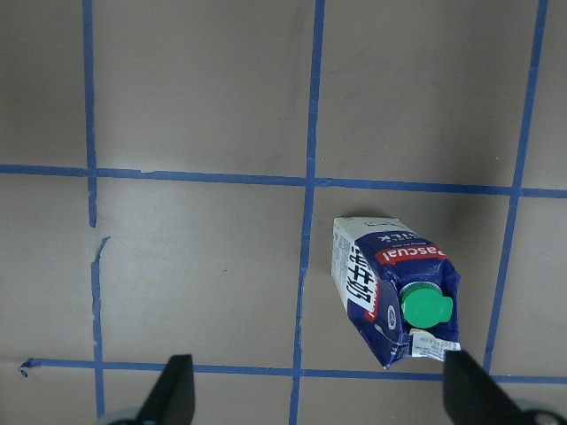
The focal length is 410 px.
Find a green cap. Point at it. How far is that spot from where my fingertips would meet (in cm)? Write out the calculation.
Where the fingertips would meet: pixel (315, 360), depth: about 16.0 cm
Green cap: pixel (426, 307), depth: about 29.4 cm
Forward = object depth - fingertip depth = 29.4 - 16.0 = 13.4 cm
Right of the fingertips: about 8.9 cm
Down from the fingertips: about 1.0 cm
Total distance = sqrt(forward^2 + right^2 + down^2) = sqrt(13.4^2 + 8.9^2 + 1.0^2) = 16.1 cm
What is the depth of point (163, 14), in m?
0.431
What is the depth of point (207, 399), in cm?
52.1
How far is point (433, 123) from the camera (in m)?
0.458
